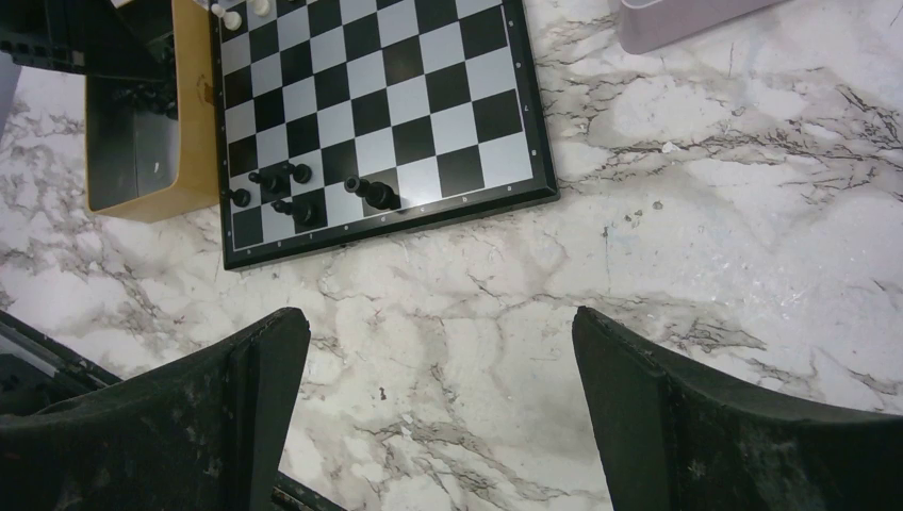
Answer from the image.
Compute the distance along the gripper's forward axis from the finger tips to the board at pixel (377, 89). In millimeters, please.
Approximately 241 mm.
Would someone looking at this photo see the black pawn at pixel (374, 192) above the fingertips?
Yes.
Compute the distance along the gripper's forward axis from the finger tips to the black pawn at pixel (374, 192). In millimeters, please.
Approximately 169 mm.
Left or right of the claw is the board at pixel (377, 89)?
Left, judging by the image.
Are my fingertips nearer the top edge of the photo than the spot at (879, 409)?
Yes.
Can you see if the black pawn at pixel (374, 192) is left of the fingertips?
yes
